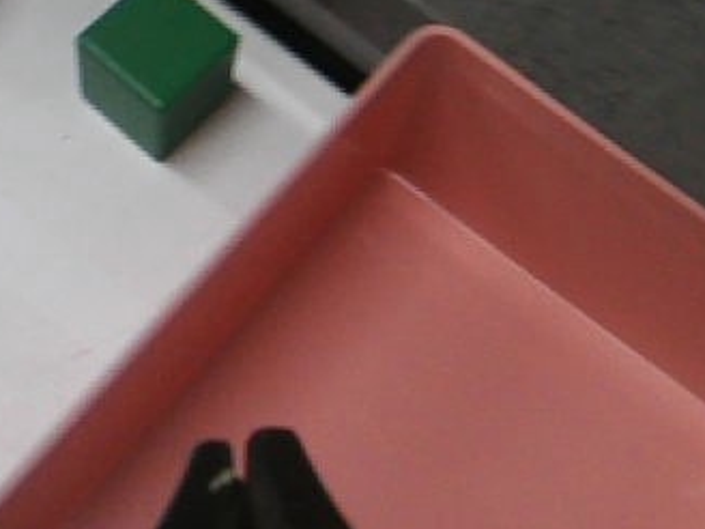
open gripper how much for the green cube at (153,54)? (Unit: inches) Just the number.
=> 2.4
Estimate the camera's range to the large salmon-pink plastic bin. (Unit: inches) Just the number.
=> 17.1
